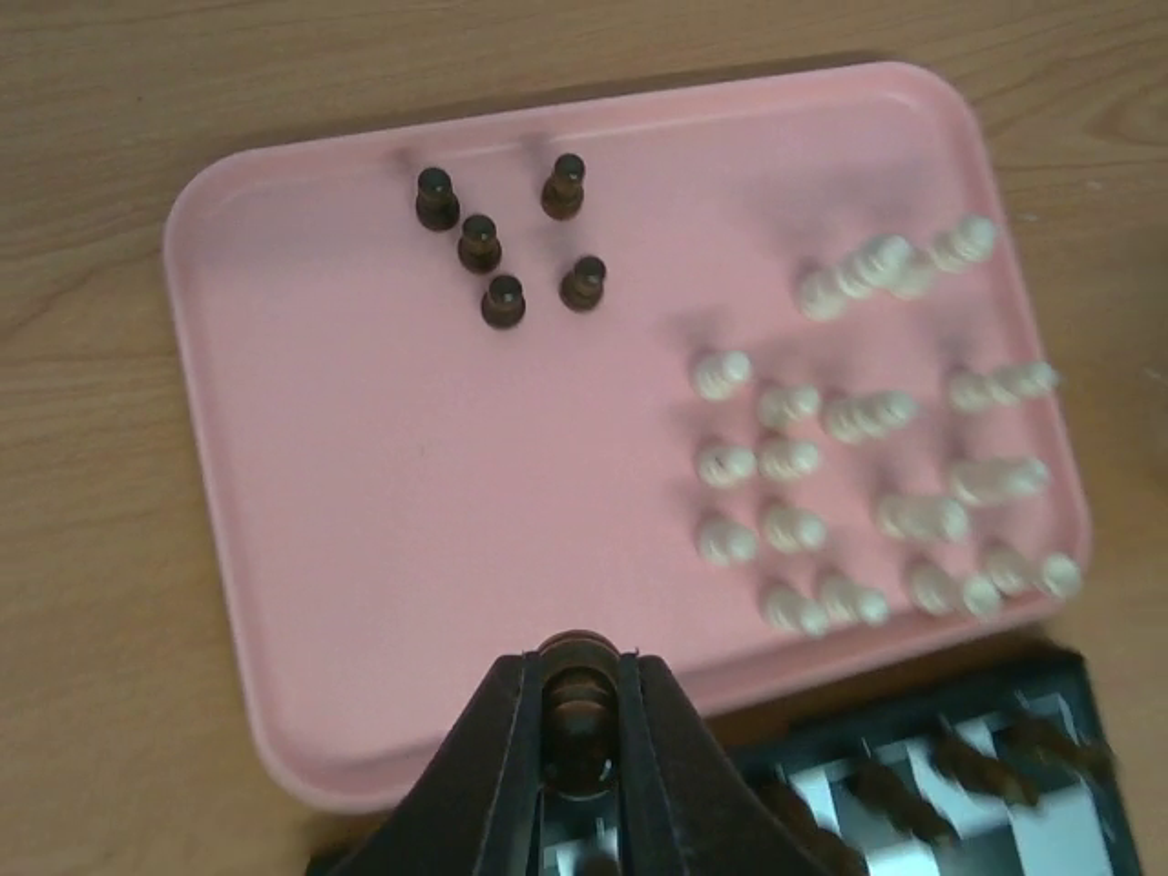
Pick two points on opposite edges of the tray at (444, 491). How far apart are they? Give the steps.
Real span ≈ 31.3 cm
Edge pixels: (211, 508), (1020, 280)
Apparent span = √((1020 - 211)² + (508 - 280)²) = 841 px
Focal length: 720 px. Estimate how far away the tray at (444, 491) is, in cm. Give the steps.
Depth = focal length · real span / apparent span = 720 · 31.3 / 841 = 26.8 cm
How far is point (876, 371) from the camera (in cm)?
28.0
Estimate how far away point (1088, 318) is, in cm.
29.9
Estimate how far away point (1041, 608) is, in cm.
26.6
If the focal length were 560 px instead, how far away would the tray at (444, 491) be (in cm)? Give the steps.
Depth = focal length · real span / apparent span = 560 · 31.3 / 841 = 20.8 cm
